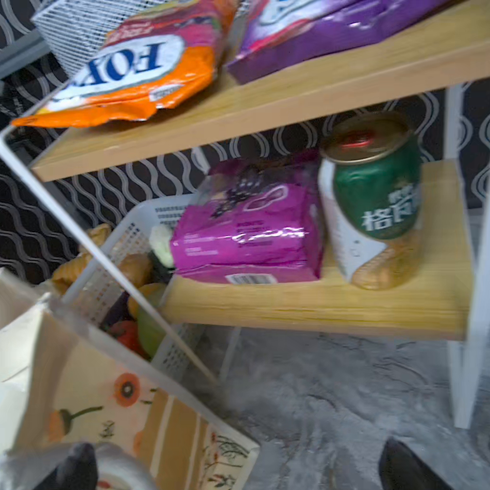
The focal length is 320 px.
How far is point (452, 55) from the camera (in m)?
0.12
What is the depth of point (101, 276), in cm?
59.6
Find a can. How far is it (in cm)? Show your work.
Pixel: (372, 162)
Endpoints: (322, 201), (420, 200)
Span in the image = sqrt((420 - 322)^2 + (201 - 200)^2) = 98 px
Actual span: about 6.2 cm
Distance from the camera = focal length * actual span / span in the image = 320 * 6.2 / 98 = 20.2 cm
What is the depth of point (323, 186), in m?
0.22
